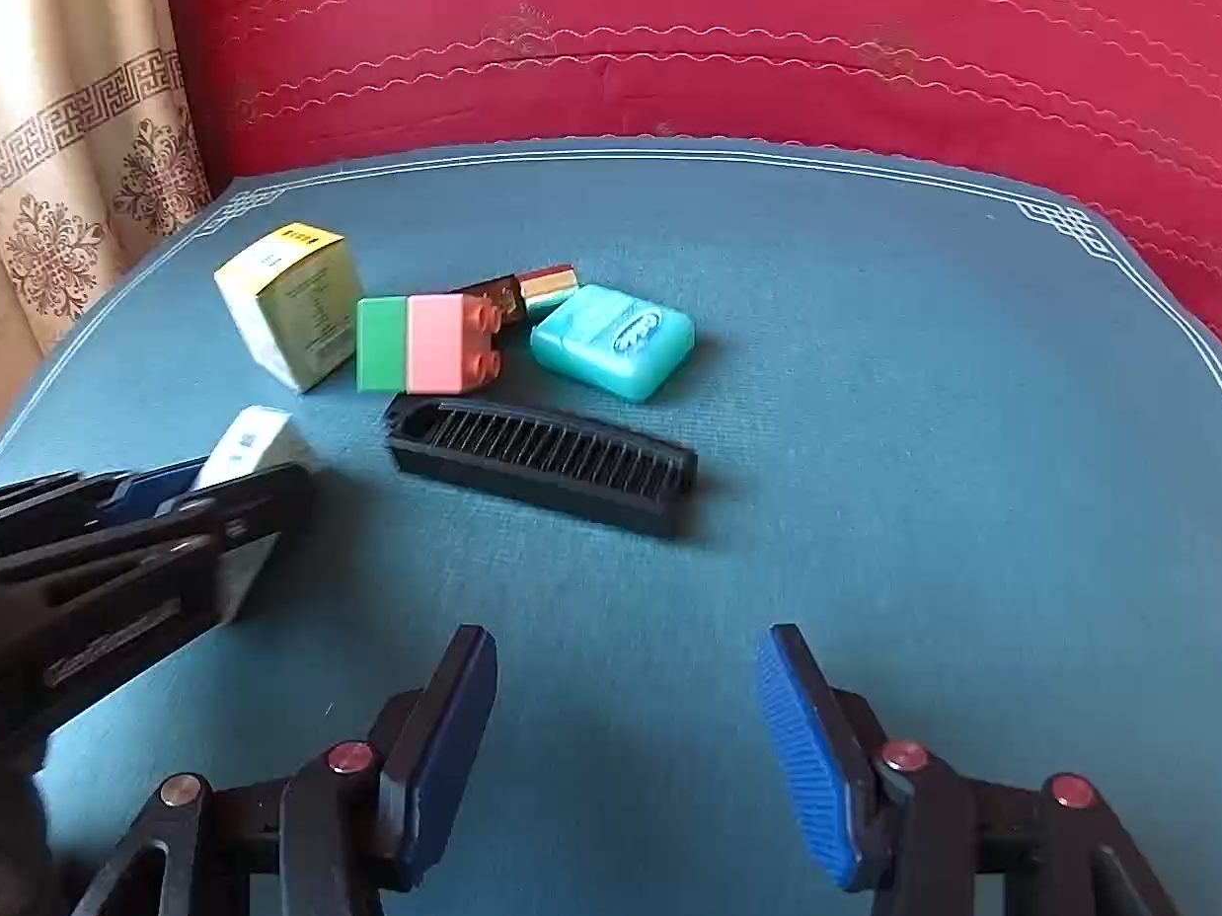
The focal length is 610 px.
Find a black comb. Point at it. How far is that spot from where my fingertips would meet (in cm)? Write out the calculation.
Where the fingertips would meet: pixel (628, 652), depth ≈ 12.9 cm
Black comb: pixel (612, 474), depth ≈ 16.8 cm
Forward = object depth - fingertip depth = 16.8 - 12.9 = 3.9 cm
Right of the fingertips ≈ -0.4 cm
Down from the fingertips ≈ -3.9 cm
Total distance = √(forward² + right² + down²) = √(3.9² + (-0.4)² + (-3.9)²) = 5.5 cm
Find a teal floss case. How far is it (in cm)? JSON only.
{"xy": [612, 341], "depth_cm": 19.9}
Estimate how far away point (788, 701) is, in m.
0.097
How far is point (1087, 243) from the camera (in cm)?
30.5
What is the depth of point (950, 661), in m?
0.137
